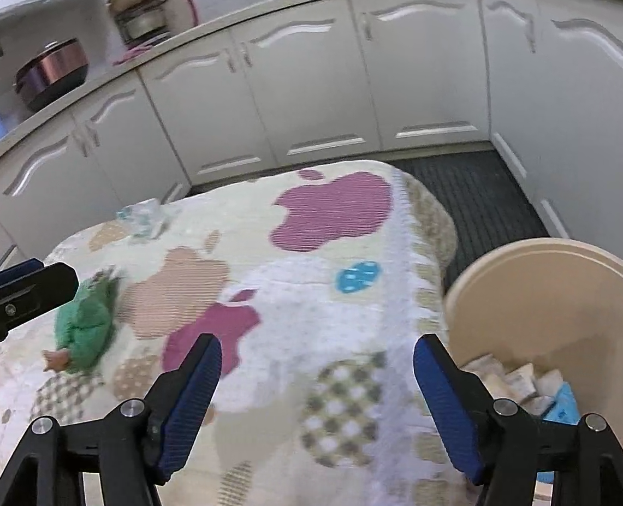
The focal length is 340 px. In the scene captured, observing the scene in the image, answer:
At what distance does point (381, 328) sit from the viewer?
0.709 feet

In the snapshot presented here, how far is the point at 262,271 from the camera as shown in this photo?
292 millimetres

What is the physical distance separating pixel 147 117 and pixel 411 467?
1.51 meters

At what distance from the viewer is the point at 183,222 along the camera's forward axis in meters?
0.39

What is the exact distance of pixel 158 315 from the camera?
0.28 metres

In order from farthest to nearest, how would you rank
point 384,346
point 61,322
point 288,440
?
point 61,322 > point 384,346 > point 288,440

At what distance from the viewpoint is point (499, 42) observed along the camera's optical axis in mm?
816

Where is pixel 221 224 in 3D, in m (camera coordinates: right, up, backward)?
(-0.100, 0.032, -0.367)

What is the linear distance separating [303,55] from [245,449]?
4.118ft

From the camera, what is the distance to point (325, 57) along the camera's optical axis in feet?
3.59

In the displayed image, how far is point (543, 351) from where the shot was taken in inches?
15.37

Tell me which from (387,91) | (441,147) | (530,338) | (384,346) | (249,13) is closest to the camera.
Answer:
(384,346)

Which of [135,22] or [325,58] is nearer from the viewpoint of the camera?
[325,58]

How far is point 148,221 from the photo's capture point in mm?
382

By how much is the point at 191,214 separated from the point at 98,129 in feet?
3.07

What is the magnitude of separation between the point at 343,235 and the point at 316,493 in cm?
20.9

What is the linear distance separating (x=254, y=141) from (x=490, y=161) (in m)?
0.99

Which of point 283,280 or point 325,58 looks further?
point 325,58

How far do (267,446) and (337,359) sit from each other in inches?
2.81

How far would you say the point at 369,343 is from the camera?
8.26 inches

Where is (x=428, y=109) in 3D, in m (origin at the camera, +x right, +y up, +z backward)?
(0.459, 0.563, -1.187)

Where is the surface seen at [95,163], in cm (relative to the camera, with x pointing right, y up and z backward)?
(-75.3, 31.4, -97.5)

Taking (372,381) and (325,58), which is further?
(325,58)
